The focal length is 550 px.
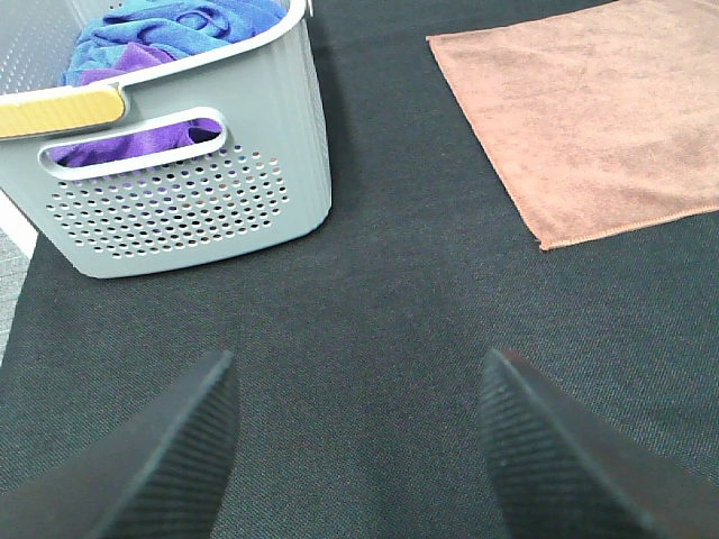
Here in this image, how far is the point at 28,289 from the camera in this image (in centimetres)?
47.6

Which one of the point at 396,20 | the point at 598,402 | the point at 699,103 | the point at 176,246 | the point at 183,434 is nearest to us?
the point at 183,434

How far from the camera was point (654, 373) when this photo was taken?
1.217 feet

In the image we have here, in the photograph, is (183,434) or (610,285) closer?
(183,434)

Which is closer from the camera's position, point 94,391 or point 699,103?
point 94,391

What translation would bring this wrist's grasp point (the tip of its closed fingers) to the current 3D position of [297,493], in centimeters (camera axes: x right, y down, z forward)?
(-3.7, 12.2, 22.5)

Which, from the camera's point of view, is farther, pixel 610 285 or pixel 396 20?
pixel 396 20

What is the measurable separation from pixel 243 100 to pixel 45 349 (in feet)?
0.851

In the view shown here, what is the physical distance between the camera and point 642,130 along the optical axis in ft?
1.698

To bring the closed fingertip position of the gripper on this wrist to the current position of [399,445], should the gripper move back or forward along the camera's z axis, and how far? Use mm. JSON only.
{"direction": "forward", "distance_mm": 237}

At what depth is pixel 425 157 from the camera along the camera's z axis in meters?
0.530

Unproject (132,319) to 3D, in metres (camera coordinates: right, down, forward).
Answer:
(-0.180, 0.059, 0.444)

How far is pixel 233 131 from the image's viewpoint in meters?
0.358

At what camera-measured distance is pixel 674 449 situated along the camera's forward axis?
33.8 centimetres

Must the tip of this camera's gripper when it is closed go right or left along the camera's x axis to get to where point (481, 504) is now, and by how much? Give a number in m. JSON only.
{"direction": "right", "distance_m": 0.073}

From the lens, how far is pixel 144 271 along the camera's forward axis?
45.3 centimetres

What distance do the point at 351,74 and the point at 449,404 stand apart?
1.327 ft

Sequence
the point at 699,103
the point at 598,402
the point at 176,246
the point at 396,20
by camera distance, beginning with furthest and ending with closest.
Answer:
the point at 396,20 → the point at 699,103 → the point at 176,246 → the point at 598,402

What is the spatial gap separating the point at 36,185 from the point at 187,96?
0.404 feet

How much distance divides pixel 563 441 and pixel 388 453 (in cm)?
29.2

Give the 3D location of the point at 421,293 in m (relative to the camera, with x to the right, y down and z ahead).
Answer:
(0.050, 0.038, 0.431)

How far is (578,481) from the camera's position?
76 mm

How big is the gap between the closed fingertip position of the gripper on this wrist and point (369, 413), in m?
0.265

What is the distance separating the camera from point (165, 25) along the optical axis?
473 mm

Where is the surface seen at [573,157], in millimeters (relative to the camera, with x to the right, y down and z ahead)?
(196, -79, 506)

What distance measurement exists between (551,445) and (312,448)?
0.301m

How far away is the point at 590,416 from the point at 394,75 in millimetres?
573
